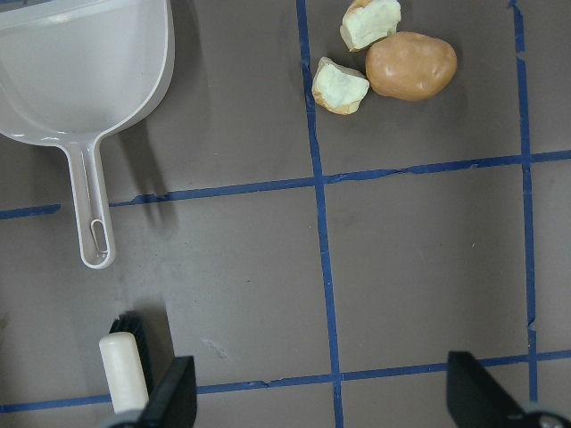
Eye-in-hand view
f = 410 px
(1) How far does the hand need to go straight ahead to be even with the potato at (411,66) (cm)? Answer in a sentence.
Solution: Along the gripper's pointing direction, the potato at (411,66) lies ahead of the fingertips by 28.5 centimetres.
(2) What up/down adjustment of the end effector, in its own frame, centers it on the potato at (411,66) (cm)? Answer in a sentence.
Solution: The up/down move of the end effector in its own frame that lines it up with the potato at (411,66) is 17.8 centimetres up.
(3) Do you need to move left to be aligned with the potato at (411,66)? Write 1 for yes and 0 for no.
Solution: 0
